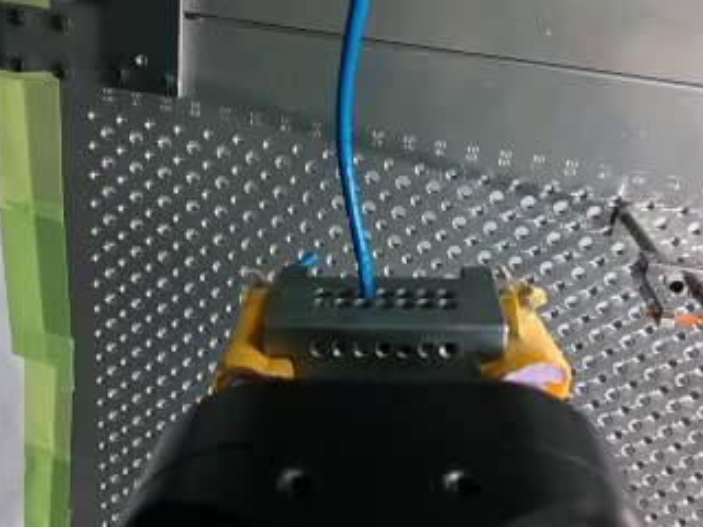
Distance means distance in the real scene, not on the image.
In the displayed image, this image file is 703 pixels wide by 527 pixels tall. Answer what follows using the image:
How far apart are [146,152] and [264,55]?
0.115 m

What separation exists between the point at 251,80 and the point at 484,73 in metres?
0.155

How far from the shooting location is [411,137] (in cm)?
44.0

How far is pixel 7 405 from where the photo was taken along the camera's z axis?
0.598 meters

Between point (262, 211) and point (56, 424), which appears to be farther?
point (56, 424)

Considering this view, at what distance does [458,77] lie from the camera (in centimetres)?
42.1

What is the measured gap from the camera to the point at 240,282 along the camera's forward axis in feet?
1.652

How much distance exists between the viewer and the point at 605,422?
18.69 inches

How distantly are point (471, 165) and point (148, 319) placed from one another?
281 millimetres

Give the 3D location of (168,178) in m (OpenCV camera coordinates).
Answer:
(-0.132, -0.061, 0.490)

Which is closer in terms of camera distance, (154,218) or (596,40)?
(596,40)

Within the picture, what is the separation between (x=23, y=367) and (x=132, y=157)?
22.5cm

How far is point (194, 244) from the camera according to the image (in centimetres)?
50.1

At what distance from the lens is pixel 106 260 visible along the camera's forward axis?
1.720 feet

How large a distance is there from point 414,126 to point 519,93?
0.070 metres

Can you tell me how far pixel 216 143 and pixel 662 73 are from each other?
294 millimetres

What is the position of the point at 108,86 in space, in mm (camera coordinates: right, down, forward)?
(-169, -123, 477)

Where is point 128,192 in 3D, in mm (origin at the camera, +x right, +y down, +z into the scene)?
(-164, -52, 501)

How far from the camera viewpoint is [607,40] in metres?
0.395

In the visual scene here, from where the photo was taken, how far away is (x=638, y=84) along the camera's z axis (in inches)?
15.74

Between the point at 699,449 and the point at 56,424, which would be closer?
the point at 699,449
